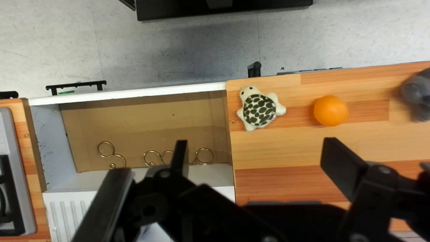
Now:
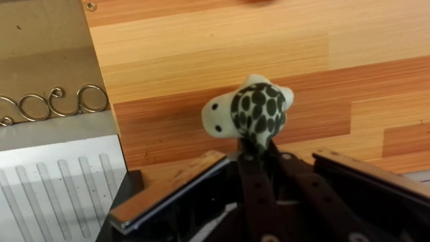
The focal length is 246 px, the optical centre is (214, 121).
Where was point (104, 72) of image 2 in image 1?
[233, 153]
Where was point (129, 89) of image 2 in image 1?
[245, 163]
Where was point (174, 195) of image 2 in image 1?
on the gripper
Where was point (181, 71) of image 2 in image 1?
[274, 156]
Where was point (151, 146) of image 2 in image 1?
[251, 194]
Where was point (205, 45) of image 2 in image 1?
[289, 144]
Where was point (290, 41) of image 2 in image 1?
hidden
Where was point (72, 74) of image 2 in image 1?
[195, 140]
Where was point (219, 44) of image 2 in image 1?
[296, 144]
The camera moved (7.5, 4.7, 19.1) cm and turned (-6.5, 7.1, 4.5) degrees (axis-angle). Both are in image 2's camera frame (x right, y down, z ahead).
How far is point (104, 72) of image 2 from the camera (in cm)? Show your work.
Match in image 1: (233, 153)
Lens distortion: small
Corrected for the turn = (233, 153) rotated by (6.5, -7.1, -4.5) degrees = (204, 124)
Disparity in x = 204 - 104 = 100 px
Pixels from centre = 204 - 214 = -10 px
Depth = (focal length × move right - pixels from centre × move ahead) / disparity = (246 × 7.5 - (-10) × 19.1) / 100 = (1845 - (-191)) / 100 = 2036 / 100 = 20.4 cm
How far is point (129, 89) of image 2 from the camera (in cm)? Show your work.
Match in image 1: (245, 163)
Lens distortion: small
Corrected for the turn = (245, 163) rotated by (6.5, -7.1, -4.5) degrees = (216, 133)
Disparity in x = 216 - 129 = 87 px
Pixels from centre = 216 - 214 = 2 px
Depth = (focal length × move right - pixels from centre × move ahead) / disparity = (246 × 7.5 - 2 × 19.1) / 87 = (1845 - 38.2) / 87 = 1806.8 / 87 = 20.8 cm
